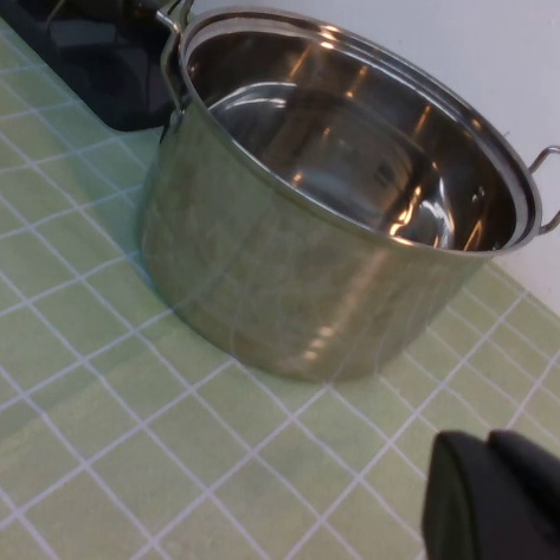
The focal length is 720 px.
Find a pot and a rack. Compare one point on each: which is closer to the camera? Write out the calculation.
Pot: at (319, 218), depth ~ 34.6 cm
Rack: at (98, 56), depth ~ 58.0 cm
Compare the depths: 34.6 < 58.0
Closer to the camera: pot
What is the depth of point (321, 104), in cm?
51.0
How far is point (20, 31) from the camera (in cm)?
56.4
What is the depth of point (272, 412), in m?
0.41
